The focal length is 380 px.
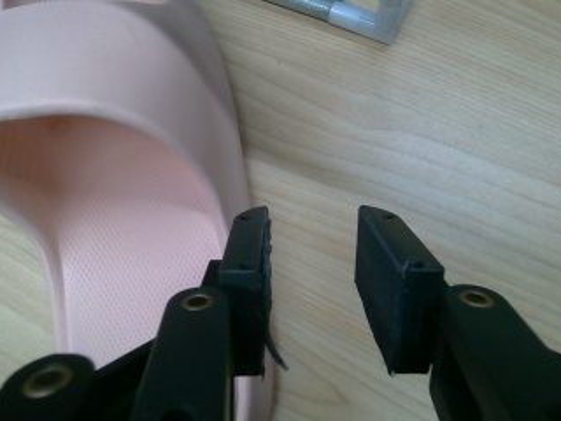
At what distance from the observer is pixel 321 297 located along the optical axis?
0.179m

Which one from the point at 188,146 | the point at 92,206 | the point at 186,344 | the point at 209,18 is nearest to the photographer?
the point at 186,344

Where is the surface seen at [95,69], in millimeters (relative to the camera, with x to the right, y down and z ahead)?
(-64, -49, 131)

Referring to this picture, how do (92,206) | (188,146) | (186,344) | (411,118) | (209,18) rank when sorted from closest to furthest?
(186,344)
(188,146)
(92,206)
(411,118)
(209,18)

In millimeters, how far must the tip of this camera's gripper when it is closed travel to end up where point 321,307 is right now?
77

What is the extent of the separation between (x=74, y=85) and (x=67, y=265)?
0.258 feet

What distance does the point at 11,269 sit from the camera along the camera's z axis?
197 millimetres

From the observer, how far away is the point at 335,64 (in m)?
0.201

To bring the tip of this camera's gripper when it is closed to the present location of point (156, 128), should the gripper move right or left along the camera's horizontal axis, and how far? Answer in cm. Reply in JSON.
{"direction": "left", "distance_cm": 5.1}

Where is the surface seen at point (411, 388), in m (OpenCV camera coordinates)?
(0.058, 0.078, 0.167)

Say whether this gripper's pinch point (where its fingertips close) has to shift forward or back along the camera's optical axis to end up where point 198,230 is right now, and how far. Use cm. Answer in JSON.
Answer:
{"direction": "forward", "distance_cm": 4.9}

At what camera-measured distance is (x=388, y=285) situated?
0.081 metres

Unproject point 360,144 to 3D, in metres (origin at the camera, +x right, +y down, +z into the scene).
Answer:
(0.040, -0.033, 0.191)

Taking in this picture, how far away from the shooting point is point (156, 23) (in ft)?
0.522

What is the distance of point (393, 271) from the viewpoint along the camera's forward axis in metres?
0.077

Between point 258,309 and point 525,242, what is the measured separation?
0.153 metres

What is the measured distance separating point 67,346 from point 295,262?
10.4 cm

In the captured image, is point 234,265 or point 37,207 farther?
point 37,207

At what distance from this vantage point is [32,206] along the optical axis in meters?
0.155

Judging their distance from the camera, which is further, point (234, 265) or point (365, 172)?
point (365, 172)

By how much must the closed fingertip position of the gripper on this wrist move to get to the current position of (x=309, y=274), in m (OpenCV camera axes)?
(0.005, 0.024, 0.069)

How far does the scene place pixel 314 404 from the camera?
0.170 metres

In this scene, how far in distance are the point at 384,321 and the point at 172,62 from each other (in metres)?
0.128

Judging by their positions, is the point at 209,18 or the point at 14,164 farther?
the point at 209,18

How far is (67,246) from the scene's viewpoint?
163mm

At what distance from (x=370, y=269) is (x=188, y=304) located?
45 mm

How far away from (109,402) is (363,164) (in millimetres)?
155
